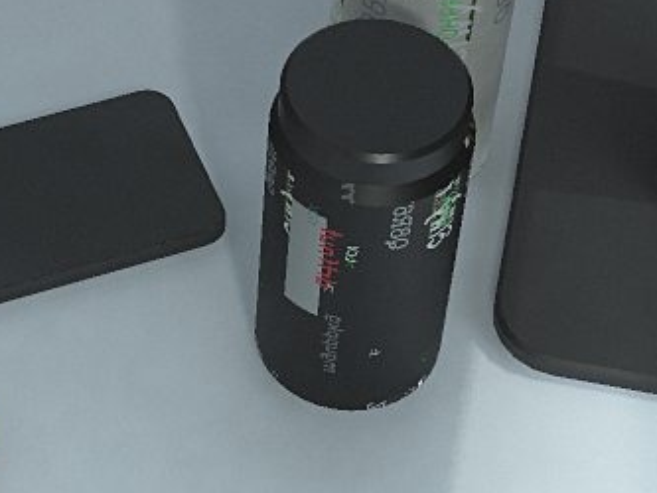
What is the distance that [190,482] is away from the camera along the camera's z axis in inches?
33.24

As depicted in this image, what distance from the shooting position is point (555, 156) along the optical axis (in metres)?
0.933

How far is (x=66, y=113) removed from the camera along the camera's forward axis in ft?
3.065

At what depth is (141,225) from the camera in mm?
903

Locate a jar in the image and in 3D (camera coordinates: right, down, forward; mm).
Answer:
[362,211], at (11, -11, 772)
